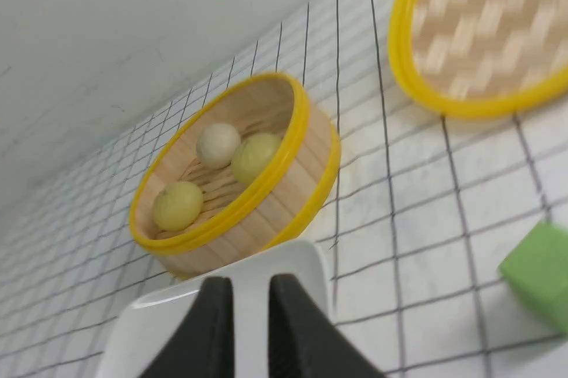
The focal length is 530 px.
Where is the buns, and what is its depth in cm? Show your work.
Pixel: (218, 144)
Endpoints: (204, 165), (229, 124)
Apparent size = sqrt((229 - 204)^2 + (165 - 124)^2) = 48 px
True size: about 4.7 cm
Depth = focal length * true size / apparent size = 530 * 4.7 / 48 = 51.9 cm
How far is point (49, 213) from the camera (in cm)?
88.5
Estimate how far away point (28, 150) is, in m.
0.939
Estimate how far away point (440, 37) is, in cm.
40.0
